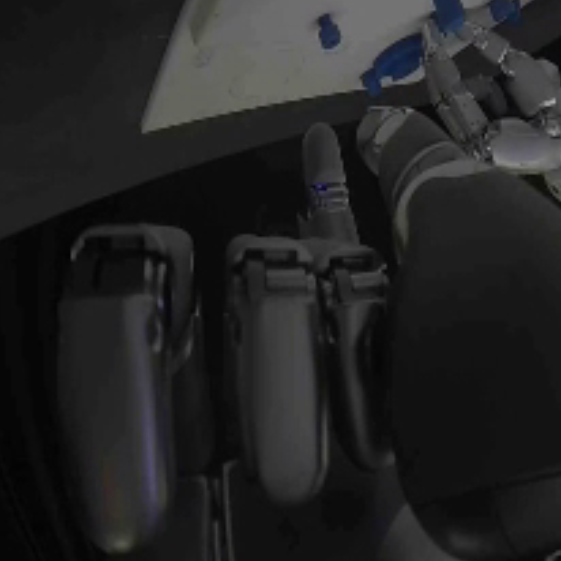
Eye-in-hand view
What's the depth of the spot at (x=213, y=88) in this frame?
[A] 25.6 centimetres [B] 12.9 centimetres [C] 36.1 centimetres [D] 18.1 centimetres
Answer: A
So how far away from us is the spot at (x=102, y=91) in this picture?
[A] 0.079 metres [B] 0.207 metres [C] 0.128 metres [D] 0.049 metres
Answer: B
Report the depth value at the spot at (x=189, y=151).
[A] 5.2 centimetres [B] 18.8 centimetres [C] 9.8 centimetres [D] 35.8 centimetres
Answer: D
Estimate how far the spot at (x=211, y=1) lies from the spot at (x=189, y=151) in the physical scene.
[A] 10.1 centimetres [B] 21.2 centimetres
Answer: B
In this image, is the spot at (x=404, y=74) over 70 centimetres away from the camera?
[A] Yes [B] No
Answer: B
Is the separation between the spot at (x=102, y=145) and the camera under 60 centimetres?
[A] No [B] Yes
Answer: B
